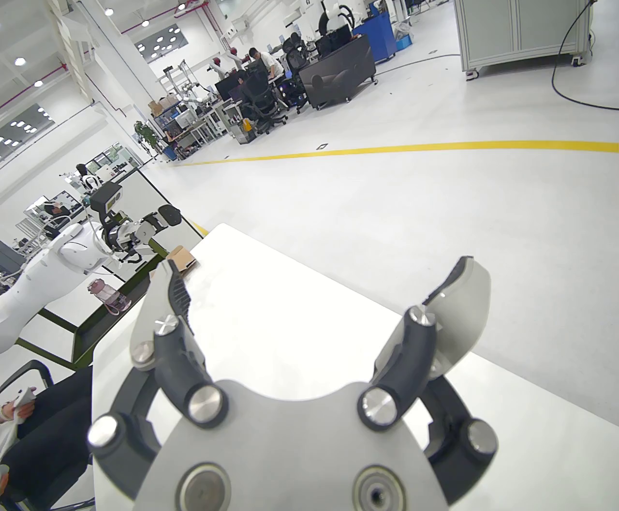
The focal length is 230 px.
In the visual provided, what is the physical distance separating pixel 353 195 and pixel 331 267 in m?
0.695

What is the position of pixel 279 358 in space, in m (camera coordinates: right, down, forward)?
(-0.043, 0.201, 0.391)

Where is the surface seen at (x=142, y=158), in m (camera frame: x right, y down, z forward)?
(-4.548, -2.326, 6.291)

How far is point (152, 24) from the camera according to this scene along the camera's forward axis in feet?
18.932

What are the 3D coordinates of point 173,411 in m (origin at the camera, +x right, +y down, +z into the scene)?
(-0.249, 0.323, 0.413)

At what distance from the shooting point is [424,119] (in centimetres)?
215.0

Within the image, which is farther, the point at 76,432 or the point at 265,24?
the point at 265,24

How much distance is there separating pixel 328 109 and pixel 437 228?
3.403 meters

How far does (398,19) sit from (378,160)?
4352mm

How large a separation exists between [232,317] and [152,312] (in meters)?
0.463

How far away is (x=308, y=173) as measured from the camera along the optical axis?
2.425 meters

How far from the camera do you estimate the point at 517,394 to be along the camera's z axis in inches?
8.79

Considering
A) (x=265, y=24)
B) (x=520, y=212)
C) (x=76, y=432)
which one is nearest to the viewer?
(x=76, y=432)

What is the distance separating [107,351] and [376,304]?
780 millimetres

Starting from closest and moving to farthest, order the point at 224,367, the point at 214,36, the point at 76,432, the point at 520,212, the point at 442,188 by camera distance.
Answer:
1. the point at 224,367
2. the point at 76,432
3. the point at 520,212
4. the point at 442,188
5. the point at 214,36

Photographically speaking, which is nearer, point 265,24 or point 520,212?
point 520,212

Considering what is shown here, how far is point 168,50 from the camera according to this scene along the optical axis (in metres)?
6.180

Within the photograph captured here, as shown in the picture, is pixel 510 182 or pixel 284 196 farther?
pixel 284 196

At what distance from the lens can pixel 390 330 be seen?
337mm

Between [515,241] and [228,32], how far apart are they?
339.97 inches

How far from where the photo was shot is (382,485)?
4.3 cm

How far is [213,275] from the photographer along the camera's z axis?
2.168ft

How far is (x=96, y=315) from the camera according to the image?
105.6 cm
